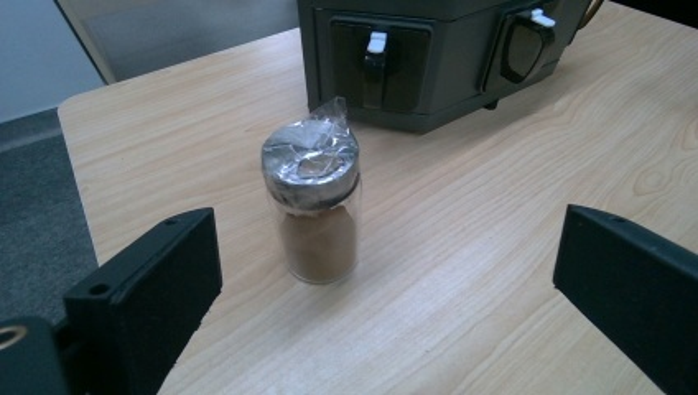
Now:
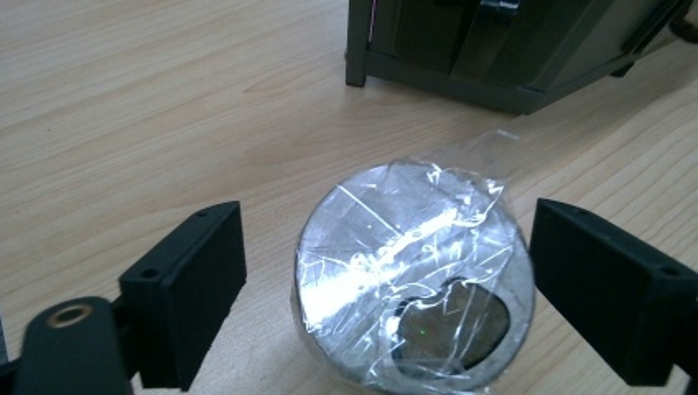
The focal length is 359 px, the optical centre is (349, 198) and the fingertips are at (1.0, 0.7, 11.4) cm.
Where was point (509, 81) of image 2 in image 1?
[403, 109]
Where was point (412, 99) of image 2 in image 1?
[354, 129]
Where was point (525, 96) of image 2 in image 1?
[420, 116]
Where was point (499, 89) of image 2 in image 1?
[402, 116]
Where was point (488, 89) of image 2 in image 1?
[397, 114]
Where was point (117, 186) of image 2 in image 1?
[164, 186]
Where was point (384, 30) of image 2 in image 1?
[327, 87]
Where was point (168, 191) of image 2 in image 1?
[196, 187]
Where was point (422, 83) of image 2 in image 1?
[357, 116]
